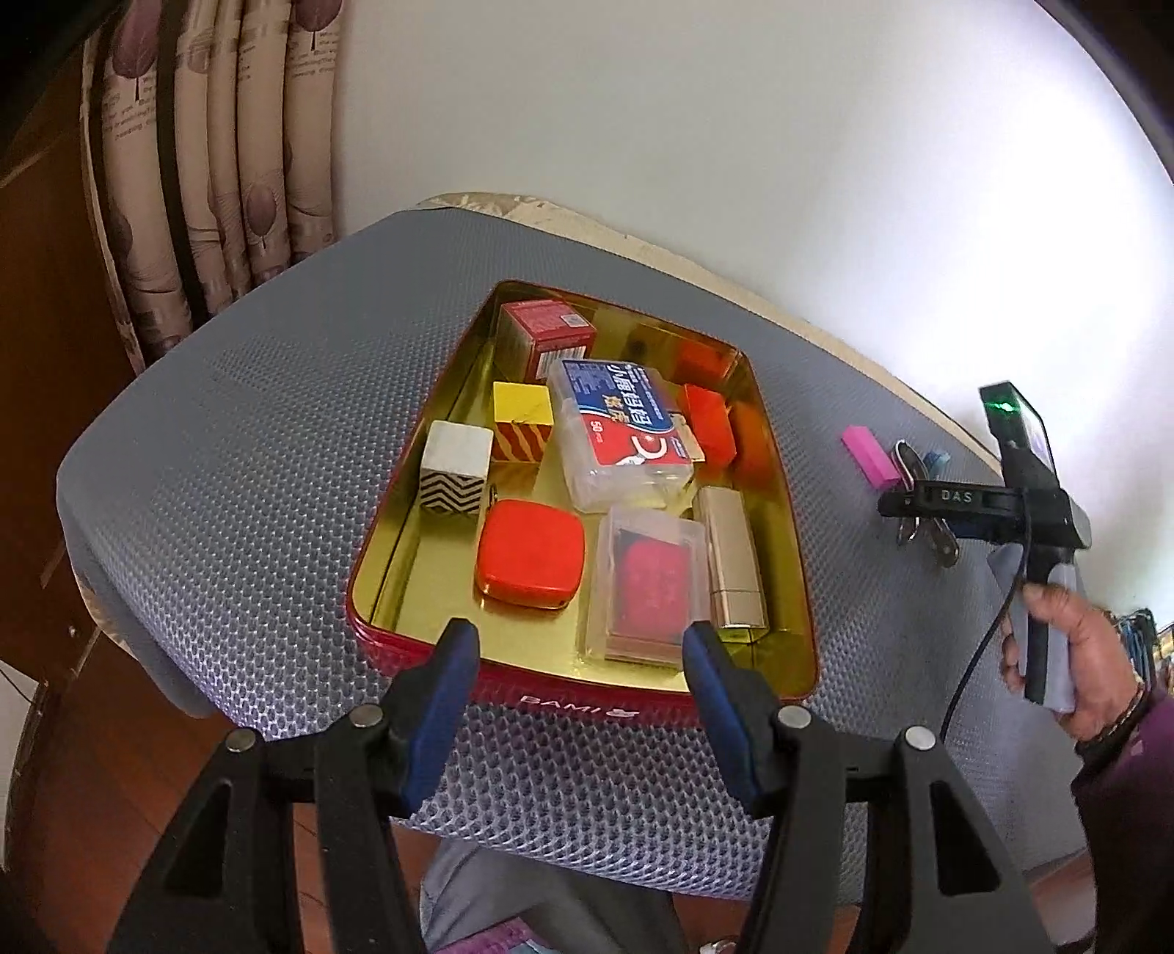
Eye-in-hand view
**Question:** Is the yellow cube at (523,420) too wide for the fingers, given they open to 2 cm?
[A] Yes
[B] No
**Answer:** [A]

**Question:** When the white zigzag cube at (456,470) is moved to the red tin at (587,700), is the motion up or down in the image?
[A] up
[B] down
**Answer:** [B]

**Question:** Is the measured width of the flat red case at (529,553) below 11 cm?
[A] Yes
[B] No
**Answer:** [A]

**Question:** Compared to the yellow cube at (523,420), which way vertically is the red tin at (587,700) in the image, down or up?
[A] down
[B] up
**Answer:** [A]

**Question:** is the red tin at (587,700) closer to the camera than the yellow cube at (523,420) or farther? pick one please
[A] farther
[B] closer
**Answer:** [B]

**Question:** Using the flat red case at (529,553) as the anchor, which vertical direction in the image is the red tin at (587,700)? Pick up or down.
[A] down
[B] up
**Answer:** [A]

